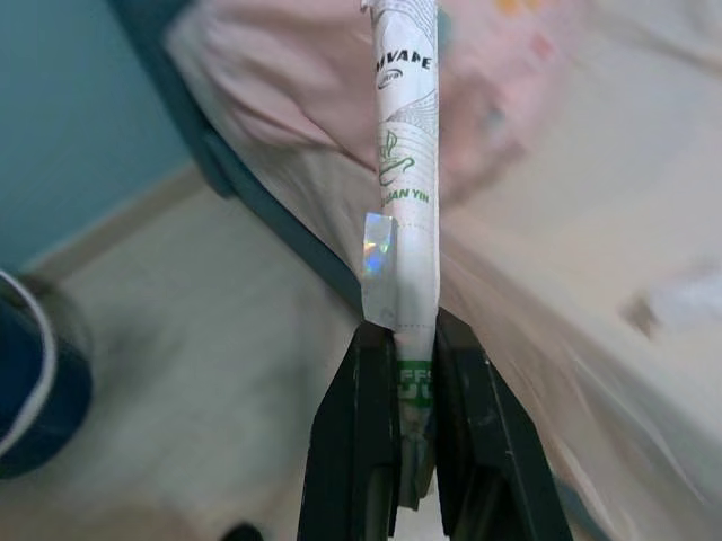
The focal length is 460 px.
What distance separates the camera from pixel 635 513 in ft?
1.36

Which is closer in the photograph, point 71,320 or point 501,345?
point 501,345

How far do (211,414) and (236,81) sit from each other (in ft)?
1.99

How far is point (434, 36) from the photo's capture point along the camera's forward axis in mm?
110

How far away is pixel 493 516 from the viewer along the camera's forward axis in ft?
0.22

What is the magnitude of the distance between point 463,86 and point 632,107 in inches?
8.00

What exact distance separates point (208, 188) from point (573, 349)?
860 millimetres

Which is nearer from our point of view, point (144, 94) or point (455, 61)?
point (455, 61)

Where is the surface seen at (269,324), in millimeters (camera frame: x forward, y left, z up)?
(863, 177, -109)

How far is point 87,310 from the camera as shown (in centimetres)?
89.6

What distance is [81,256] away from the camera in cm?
90.3

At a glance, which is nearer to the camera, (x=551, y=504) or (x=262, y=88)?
(x=551, y=504)

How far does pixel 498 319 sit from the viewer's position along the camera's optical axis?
40.5 cm

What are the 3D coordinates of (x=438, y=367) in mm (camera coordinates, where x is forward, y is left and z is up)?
(84, -14, -19)

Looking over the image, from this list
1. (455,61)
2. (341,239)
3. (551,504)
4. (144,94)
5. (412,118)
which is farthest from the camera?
(144,94)

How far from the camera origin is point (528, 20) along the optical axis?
13.05 inches

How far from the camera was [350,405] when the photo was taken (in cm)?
7.2

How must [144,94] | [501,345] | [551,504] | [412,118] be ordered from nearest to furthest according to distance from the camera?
[551,504]
[412,118]
[501,345]
[144,94]

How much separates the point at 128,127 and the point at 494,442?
91.9cm

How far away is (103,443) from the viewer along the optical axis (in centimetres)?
83.1

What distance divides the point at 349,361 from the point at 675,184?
0.41 meters

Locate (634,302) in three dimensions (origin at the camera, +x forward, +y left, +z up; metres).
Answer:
(0.337, -0.201, -0.027)

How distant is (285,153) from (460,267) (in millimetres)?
228
